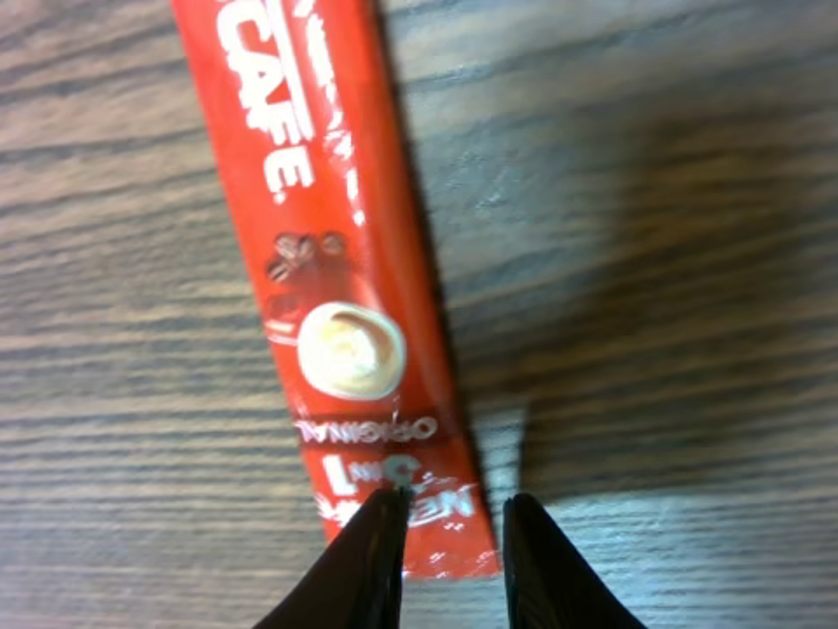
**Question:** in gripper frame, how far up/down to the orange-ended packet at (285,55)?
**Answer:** Up: 7.1 cm.

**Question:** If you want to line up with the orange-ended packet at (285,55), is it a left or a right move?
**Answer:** Left.

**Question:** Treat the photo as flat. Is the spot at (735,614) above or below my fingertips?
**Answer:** Below.

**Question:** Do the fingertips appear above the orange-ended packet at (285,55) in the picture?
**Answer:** No.

